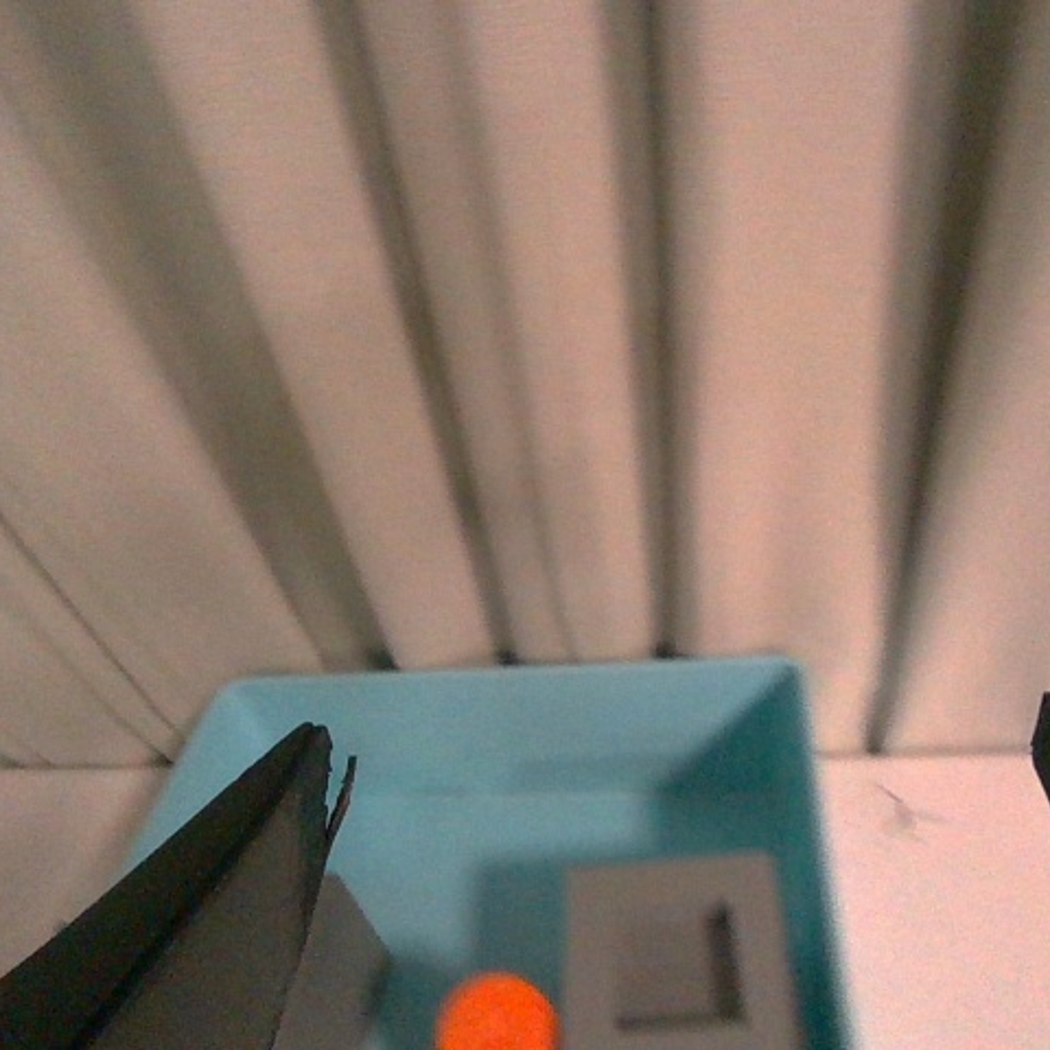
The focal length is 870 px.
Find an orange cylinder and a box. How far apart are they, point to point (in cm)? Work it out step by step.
Orange cylinder: pixel (497, 1016), depth ≈ 33.2 cm
Box: pixel (598, 733), depth ≈ 46.7 cm
Gap across the image ≈ 8.9 cm
Depth gap = 46.7 - 33.2 = 13.5 cm
Distance = √(gap across the image² + depth gap²) = √(8.9² + 13.5²) = 16.2 cm
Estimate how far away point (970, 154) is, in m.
0.289
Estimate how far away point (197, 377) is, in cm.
39.0
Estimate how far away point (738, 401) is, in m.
0.334
